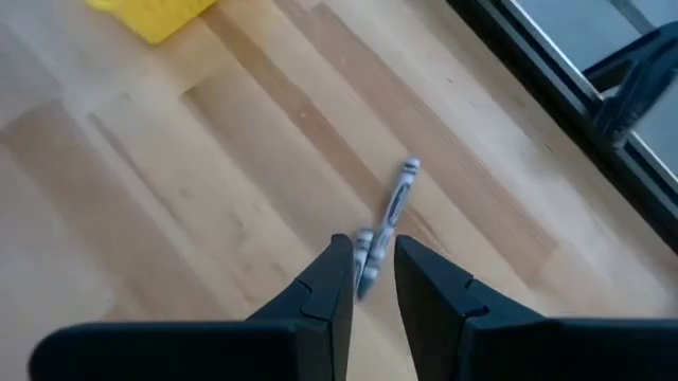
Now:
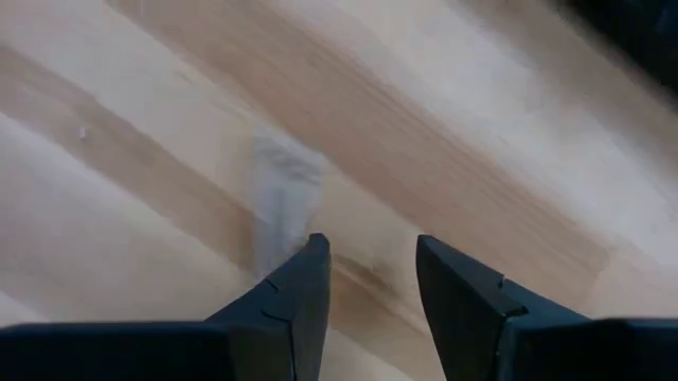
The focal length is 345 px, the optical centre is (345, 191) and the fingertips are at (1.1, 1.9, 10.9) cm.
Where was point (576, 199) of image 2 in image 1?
[539, 208]
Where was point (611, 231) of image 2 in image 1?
[558, 231]
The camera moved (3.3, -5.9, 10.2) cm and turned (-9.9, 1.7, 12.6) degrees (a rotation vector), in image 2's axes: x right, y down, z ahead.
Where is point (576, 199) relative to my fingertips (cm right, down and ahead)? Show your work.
Match in image 1: (539, 208)
Lens distortion: small
Corrected for the turn = (539, 208) rotated by (9.9, -1.7, -12.6) degrees = (521, 107)
Disparity in y = 107 - 199 = -92 px
Pixels from centre = 107 - 191 = -84 px
Depth = (focal length * move down - pixels from centre * move ahead) / disparity = (345 * (-5.9) - (-84) * 10.2) / (-92) = (-2035.5 - (-856.8)) / (-92) = -1178.7 / (-92) = 12.8 cm
Right of the camera = (x - centre x) * depth / focal length = (576 - 345) * 12.8 / 345 = 8.6 cm
Down from the camera = (y - centre y) * depth / focal length = (199 - 191) * 12.8 / 345 = 0.3 cm
From the fingertips = (right, down, depth) - fingertips = (8.6, 0.3, 12.8) - (1.1, 1.9, 10.9) = (7.5, -1.6, 1.9) cm
Is that point where the fingertips would close? no
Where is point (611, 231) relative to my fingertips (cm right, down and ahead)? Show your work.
Match in image 1: (558, 231)
Lens distortion: small
Corrected for the turn = (558, 231) rotated by (9.9, -1.7, -12.6) degrees = (543, 126)
Disparity in y = 126 - 231 = -105 px
Pixels from centre = 126 - 191 = -65 px
Depth = (focal length * move down - pixels from centre * move ahead) / disparity = (345 * (-5.9) - (-65) * 10.2) / (-105) = (-2035.5 - (-663)) / (-105) = -1372.5 / (-105) = 13.1 cm
Right of the camera = (x - centre x) * depth / focal length = (611 - 345) * 13.1 / 345 = 10.1 cm
Down from the camera = (y - centre y) * depth / focal length = (231 - 191) * 13.1 / 345 = 1.5 cm
From the fingertips = (right, down, depth) - fingertips = (10.1, 1.5, 13.1) - (1.1, 1.9, 10.9) = (9.0, -0.4, 2.2) cm
Is that point where the fingertips would close? no
